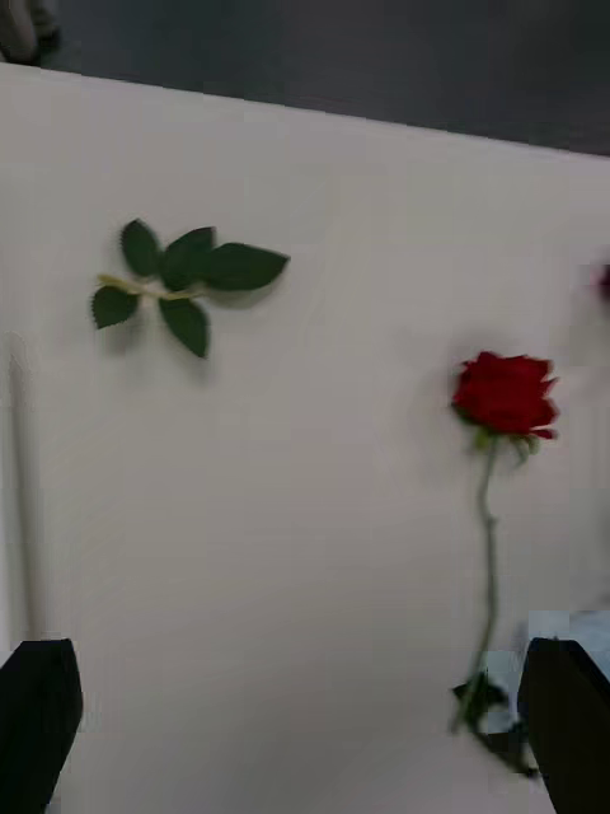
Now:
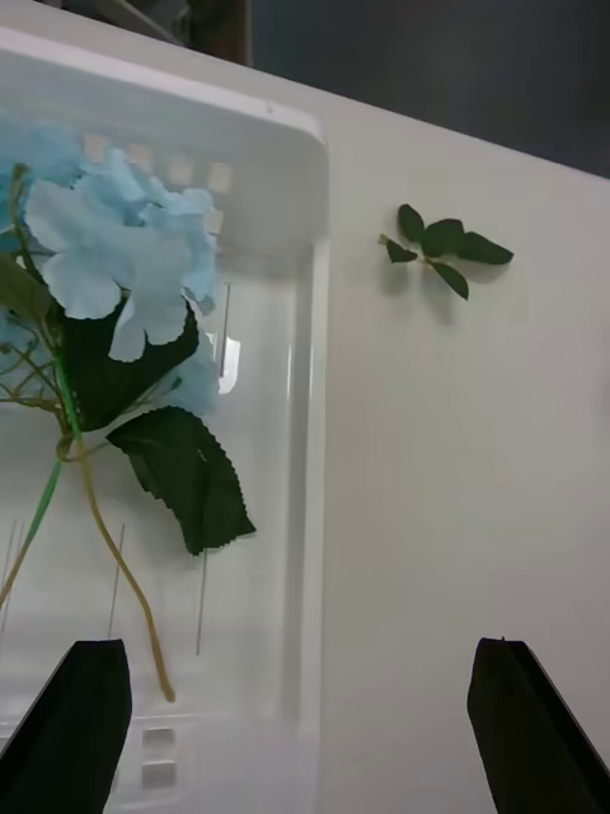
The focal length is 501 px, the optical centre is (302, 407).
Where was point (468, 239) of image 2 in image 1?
[221, 256]
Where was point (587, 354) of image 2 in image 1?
[387, 370]
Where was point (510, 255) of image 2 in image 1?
[283, 260]
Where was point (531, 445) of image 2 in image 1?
[318, 503]
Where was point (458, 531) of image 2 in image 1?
[228, 630]
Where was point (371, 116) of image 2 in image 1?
[74, 94]
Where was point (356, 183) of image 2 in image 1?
[58, 204]
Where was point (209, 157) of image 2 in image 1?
out of view
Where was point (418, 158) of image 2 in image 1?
[150, 147]
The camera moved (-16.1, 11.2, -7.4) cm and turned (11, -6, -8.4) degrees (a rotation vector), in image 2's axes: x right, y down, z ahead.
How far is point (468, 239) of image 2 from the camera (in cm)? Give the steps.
Same point in image 1: (221, 256)
Lens distortion: small
Corrected for the turn = (221, 256) rotated by (-11, 6, 8.4) degrees = (291, 351)
Parallax in x = 291 - 468 = -177 px
Pixels from centre = 291 - 302 = -11 px
Depth = (focal length · move right - pixels from centre · move ahead) / parallax = (501 · (-16.1) - (-11) · (-7.4)) / (-177) = (-8066.1 - 81.4) / (-177) = -8147.5 / (-177) = 46.0 cm
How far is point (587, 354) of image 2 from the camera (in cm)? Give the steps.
Same point in image 1: (387, 370)
Lens distortion: small
Corrected for the turn = (387, 370) rotated by (-11, 6, 8.4) degrees = (440, 484)
Parallax in x = 440 - 587 = -147 px
Pixels from centre = 440 - 302 = 138 px
Depth = (focal length · move right - pixels from centre · move ahead) / parallax = (501 · (-16.1) - 138 · (-7.4)) / (-147) = (-8066.1 - (-1021.2)) / (-147) = -7044.9 / (-147) = 47.9 cm
